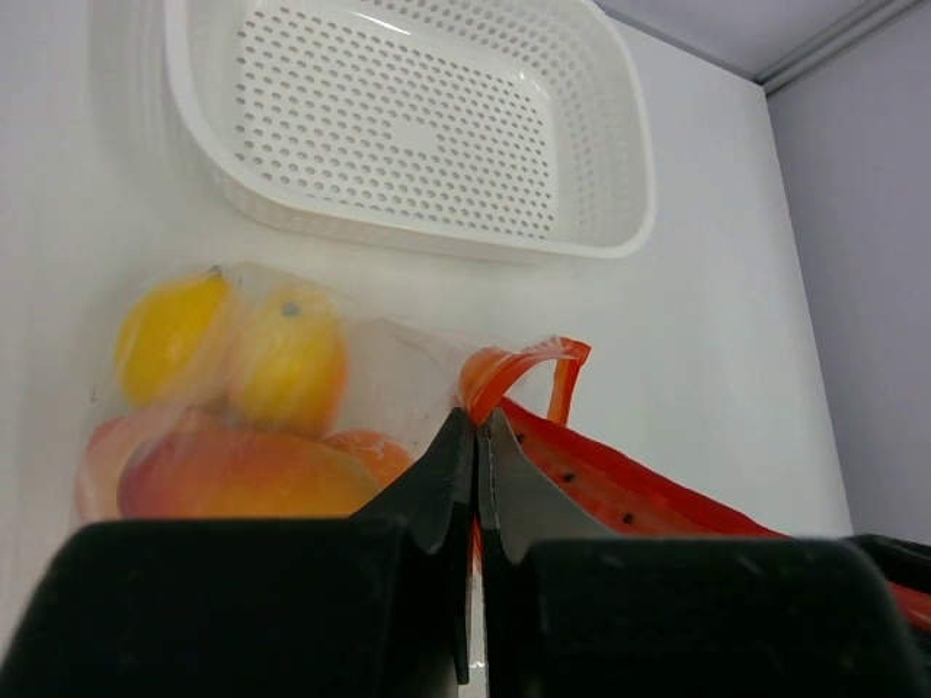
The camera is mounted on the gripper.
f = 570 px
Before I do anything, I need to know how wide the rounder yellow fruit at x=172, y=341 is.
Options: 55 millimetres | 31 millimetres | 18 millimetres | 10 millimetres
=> 55 millimetres
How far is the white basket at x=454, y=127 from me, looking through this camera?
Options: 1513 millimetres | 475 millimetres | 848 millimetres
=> 475 millimetres
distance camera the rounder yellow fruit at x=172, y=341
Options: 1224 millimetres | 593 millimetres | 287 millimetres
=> 287 millimetres
